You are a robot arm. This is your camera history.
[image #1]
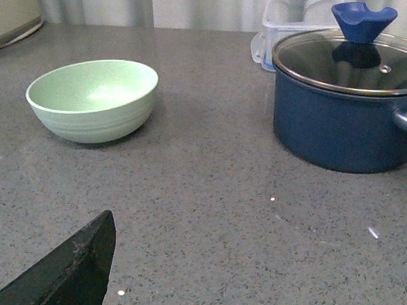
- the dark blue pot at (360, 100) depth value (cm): 32
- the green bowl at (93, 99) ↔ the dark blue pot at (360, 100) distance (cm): 31
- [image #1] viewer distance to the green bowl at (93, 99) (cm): 49
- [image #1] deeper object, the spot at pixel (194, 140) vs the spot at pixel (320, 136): spot at pixel (194, 140)
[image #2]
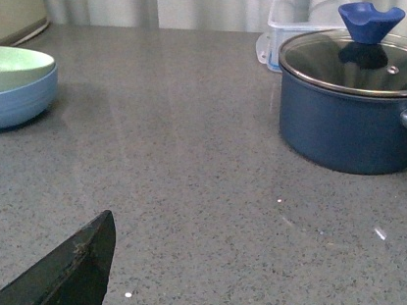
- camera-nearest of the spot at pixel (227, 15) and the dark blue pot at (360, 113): dark blue pot at (360, 113)
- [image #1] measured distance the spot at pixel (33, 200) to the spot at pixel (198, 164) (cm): 15
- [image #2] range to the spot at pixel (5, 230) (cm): 33
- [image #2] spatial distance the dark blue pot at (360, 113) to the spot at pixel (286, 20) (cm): 46
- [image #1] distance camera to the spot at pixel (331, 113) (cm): 34
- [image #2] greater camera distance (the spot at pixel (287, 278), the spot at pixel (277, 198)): spot at pixel (277, 198)
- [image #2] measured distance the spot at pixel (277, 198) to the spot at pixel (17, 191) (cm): 24
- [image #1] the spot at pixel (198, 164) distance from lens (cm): 39
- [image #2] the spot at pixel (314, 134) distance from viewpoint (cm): 36
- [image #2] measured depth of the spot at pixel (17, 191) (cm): 37
